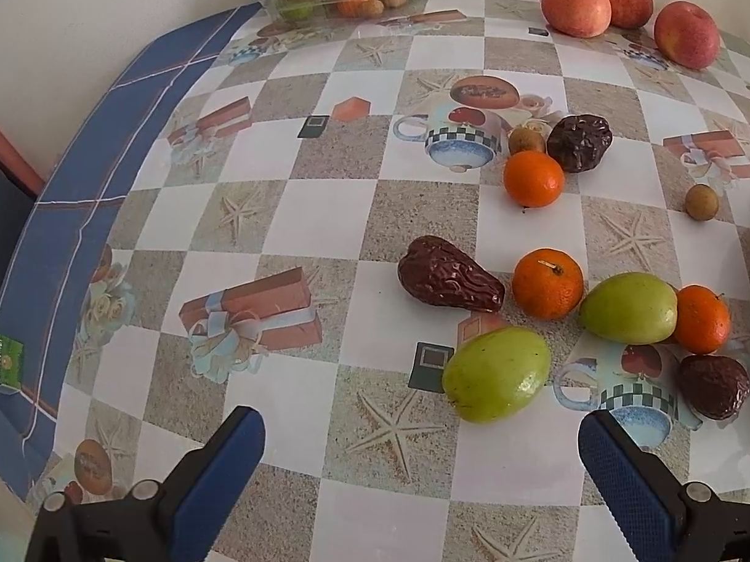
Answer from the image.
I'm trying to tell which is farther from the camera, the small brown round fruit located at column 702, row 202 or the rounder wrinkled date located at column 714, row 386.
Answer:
small brown round fruit
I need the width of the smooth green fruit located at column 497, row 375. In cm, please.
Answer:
4.8
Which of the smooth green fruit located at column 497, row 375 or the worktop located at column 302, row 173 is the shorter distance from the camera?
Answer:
smooth green fruit
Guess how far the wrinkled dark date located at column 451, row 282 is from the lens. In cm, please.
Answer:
17.8
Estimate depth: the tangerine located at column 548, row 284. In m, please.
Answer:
0.169
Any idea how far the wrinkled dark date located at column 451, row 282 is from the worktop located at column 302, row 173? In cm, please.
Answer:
14.1
